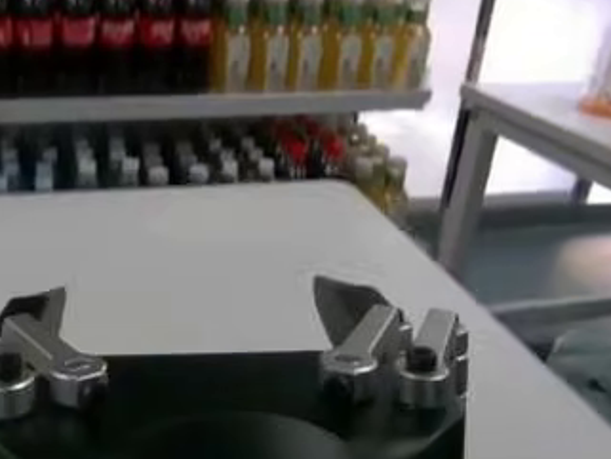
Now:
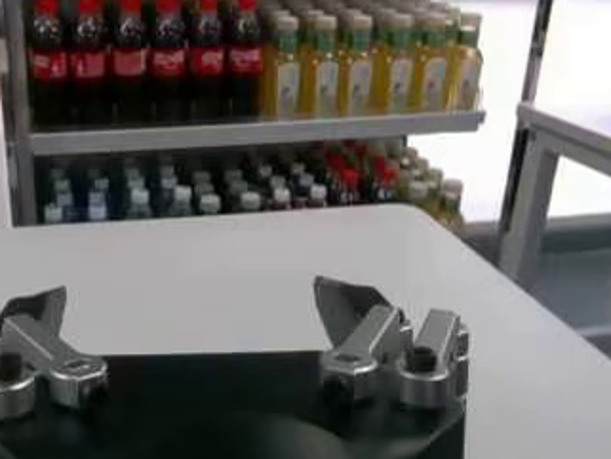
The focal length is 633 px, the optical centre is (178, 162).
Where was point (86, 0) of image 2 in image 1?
out of view
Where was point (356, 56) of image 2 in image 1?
[307, 31]
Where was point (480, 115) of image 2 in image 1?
[426, 93]
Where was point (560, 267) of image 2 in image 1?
[495, 244]
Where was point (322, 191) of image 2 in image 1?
[271, 165]
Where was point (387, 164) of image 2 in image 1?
[336, 140]
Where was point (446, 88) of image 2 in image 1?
[394, 66]
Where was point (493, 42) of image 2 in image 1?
[443, 22]
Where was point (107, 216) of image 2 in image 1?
[53, 186]
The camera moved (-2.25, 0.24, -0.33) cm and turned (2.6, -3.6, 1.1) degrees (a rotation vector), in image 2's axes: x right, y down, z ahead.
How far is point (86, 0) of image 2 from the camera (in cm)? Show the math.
In image 1: out of view, so can't triangulate
Depth by eye ≈ 109.9 cm
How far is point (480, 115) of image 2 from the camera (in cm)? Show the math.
In image 1: (426, 93)
Lens distortion: small
Corrected for the turn = (426, 93) rotated by (-2.6, 3.6, -1.1) degrees = (471, 115)
Disparity in x = 471 - 480 = -9 px, too small to triangulate
Depth by eye ≈ 124.6 cm
